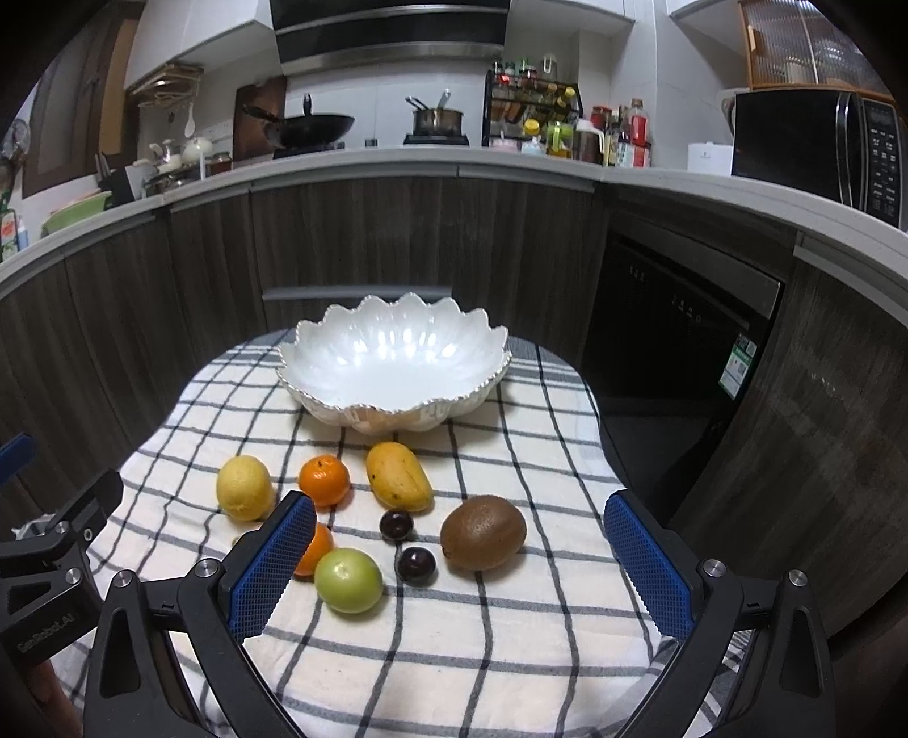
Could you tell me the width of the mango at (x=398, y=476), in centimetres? 4.7 cm
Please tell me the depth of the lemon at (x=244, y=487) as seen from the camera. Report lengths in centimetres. 23.5 cm
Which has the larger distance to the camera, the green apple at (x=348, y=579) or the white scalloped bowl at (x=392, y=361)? the white scalloped bowl
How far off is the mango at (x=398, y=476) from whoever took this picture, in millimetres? 282 mm
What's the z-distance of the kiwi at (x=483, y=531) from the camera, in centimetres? 22.3 cm
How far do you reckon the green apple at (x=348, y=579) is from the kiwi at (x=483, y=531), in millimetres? 95 mm
